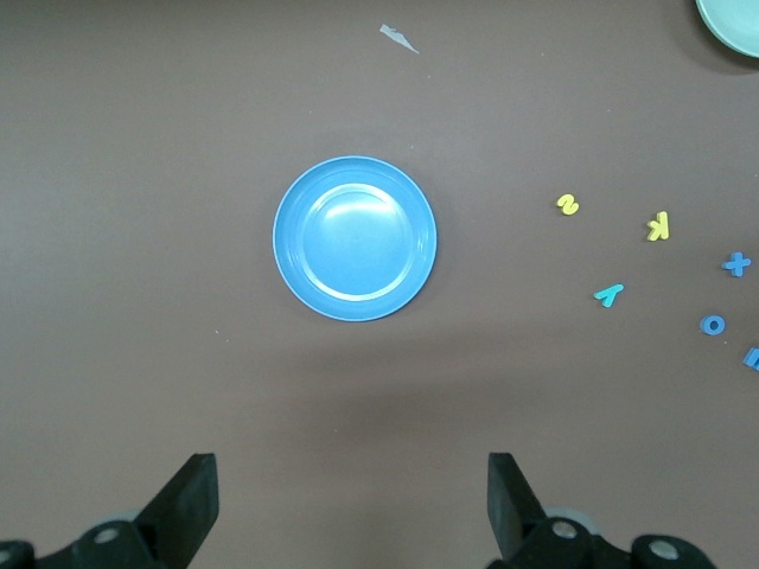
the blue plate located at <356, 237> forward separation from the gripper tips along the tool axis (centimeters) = 41.4
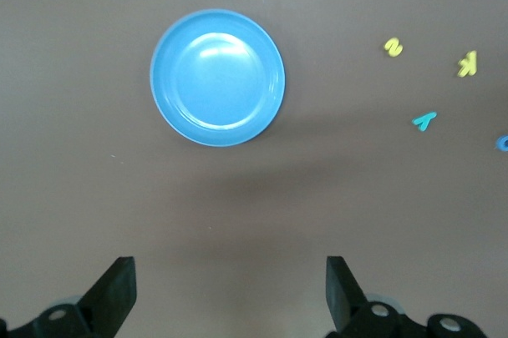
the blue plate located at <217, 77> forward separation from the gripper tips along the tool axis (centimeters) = 33.8
